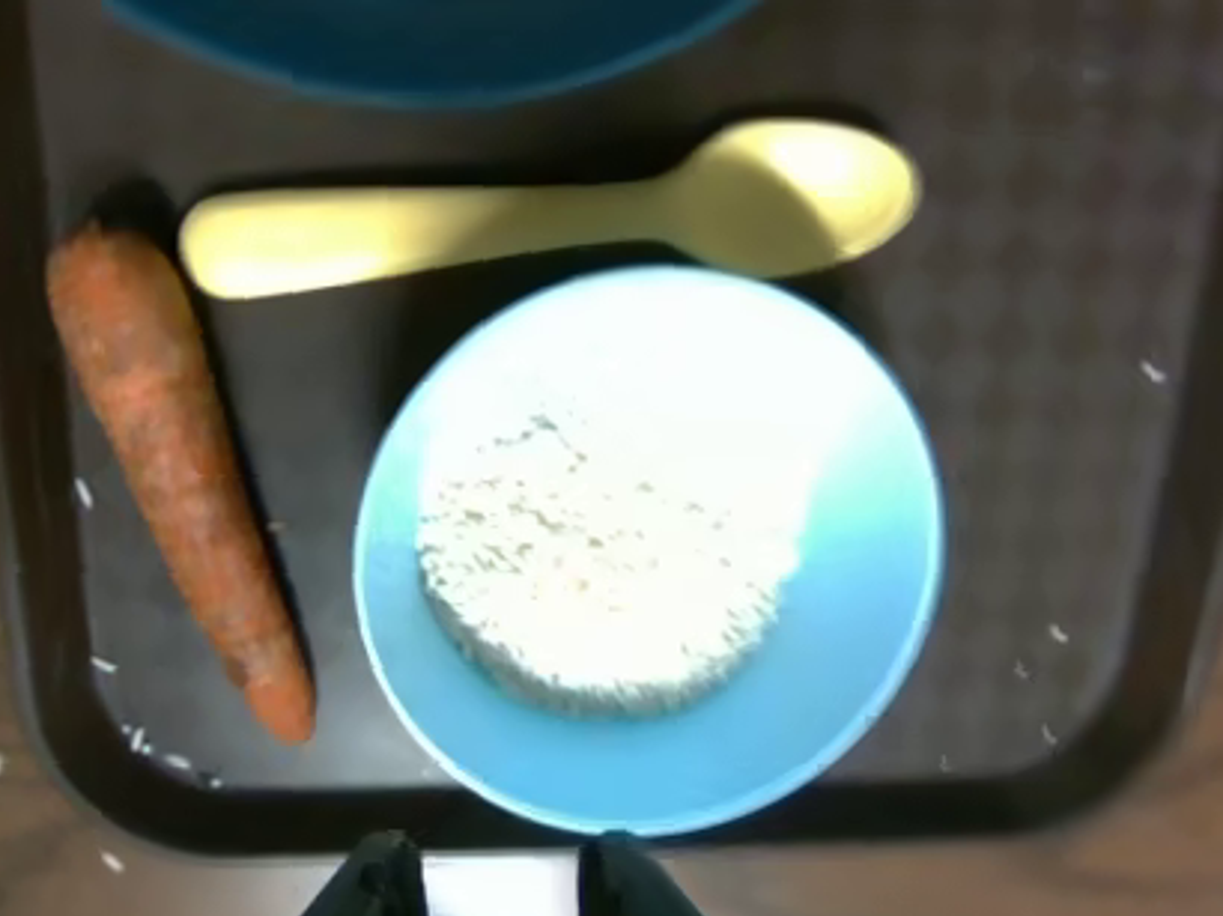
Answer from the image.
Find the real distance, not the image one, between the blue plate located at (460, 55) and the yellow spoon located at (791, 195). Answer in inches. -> 3.1
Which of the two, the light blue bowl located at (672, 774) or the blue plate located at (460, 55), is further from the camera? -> light blue bowl
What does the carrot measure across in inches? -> 0.9
